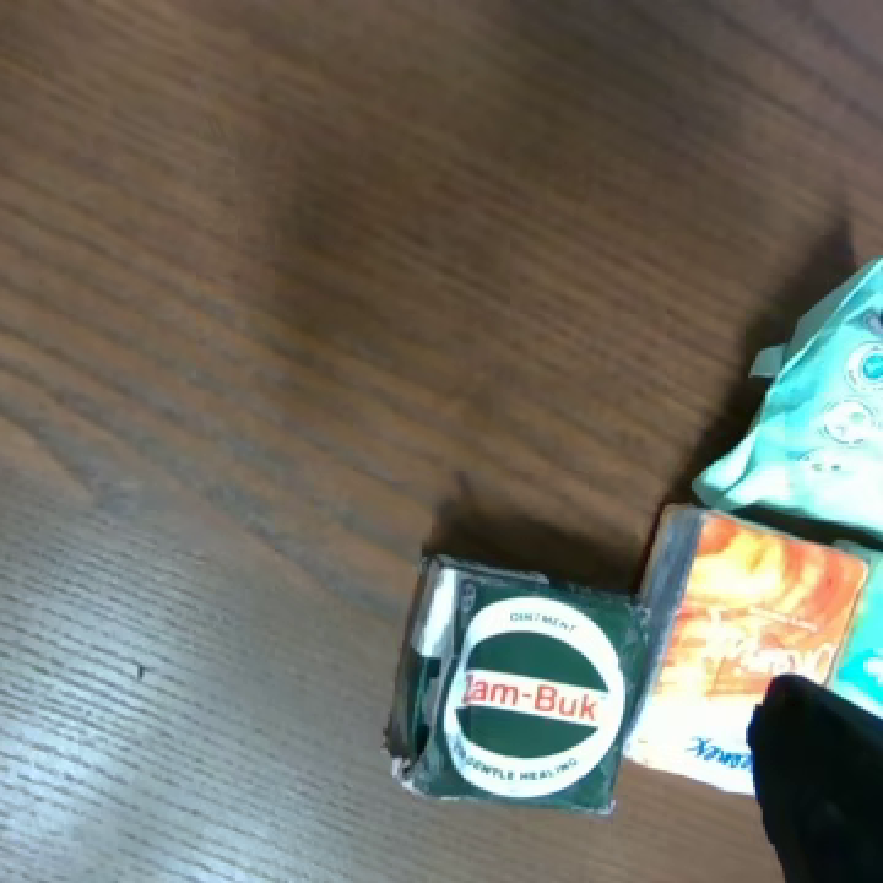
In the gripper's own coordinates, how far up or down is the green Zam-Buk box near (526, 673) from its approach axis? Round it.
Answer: Down: 8 cm.
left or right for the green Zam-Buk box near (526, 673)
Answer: Right.
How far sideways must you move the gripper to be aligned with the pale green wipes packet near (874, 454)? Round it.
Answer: Right: 14 cm.
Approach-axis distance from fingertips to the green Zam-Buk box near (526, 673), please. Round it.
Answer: 9 cm.
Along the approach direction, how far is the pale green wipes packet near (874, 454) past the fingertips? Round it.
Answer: 12 cm.
